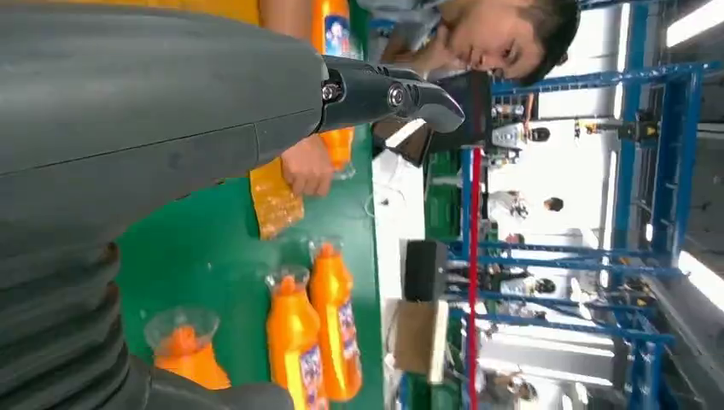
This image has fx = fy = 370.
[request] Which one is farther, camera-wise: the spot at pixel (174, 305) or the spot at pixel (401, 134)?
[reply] The spot at pixel (401, 134).
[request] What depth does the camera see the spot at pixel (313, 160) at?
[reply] 51.7 centimeters.
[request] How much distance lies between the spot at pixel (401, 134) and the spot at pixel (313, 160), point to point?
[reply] 43.0 centimeters.
